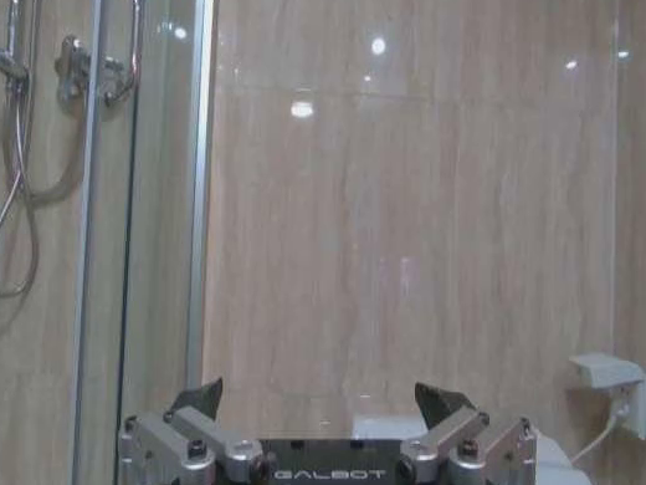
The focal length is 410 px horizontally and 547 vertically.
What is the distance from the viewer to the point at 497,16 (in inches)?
43.88

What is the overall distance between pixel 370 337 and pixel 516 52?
27.30 inches

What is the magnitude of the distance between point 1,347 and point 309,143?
84.9cm

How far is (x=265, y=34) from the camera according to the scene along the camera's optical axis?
42.64 inches

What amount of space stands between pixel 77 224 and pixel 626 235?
1349 mm

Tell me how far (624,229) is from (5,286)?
1.534 metres

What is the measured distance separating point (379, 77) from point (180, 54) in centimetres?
50.4

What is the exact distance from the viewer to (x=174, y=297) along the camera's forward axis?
2.970ft

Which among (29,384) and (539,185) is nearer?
(29,384)

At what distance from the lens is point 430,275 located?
3.364 feet

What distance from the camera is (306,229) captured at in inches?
40.58

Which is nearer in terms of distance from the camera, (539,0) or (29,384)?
(29,384)

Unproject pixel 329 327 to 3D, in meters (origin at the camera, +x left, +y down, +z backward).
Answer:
(-0.018, 0.162, -1.001)

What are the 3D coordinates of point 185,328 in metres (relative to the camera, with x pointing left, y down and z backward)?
(0.329, 0.157, -0.945)

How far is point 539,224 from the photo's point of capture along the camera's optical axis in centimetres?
105.4

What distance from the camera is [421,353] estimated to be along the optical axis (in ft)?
3.283

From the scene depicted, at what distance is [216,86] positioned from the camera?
41.58 inches

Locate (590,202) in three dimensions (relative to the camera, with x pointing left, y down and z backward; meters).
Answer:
(-0.697, -0.077, -1.068)

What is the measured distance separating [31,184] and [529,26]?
1327 mm

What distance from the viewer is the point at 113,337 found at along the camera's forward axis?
591mm
